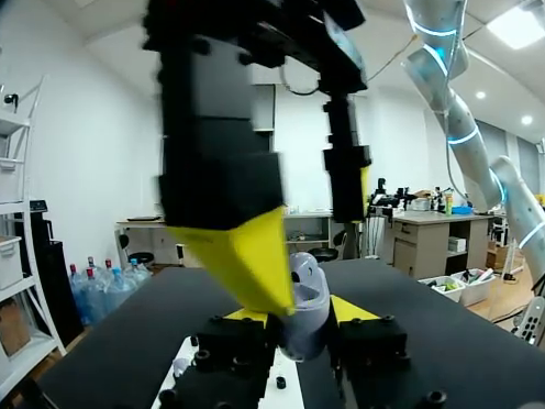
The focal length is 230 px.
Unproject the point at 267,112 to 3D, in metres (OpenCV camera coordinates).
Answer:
(-0.090, -1.253, 2.998)

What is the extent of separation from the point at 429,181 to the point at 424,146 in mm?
532

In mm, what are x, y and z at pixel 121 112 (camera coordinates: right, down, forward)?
(-1860, -1098, 2204)

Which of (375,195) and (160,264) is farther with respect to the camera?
(160,264)

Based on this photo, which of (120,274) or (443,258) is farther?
(443,258)

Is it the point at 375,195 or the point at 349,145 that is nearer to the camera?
the point at 349,145

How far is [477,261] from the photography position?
149.2 centimetres

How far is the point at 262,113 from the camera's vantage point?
3.00 m

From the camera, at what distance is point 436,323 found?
267mm

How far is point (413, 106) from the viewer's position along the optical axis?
9.116 ft

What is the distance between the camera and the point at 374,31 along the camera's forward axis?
1.57 m

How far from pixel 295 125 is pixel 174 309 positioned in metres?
2.92

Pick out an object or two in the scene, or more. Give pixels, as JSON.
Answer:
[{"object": "case", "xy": [307, 310]}]

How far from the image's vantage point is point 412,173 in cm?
281.2

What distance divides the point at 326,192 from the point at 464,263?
1.88 meters

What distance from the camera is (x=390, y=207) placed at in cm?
191.9

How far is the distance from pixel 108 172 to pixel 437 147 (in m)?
4.45

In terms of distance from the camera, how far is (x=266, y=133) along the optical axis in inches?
118.56
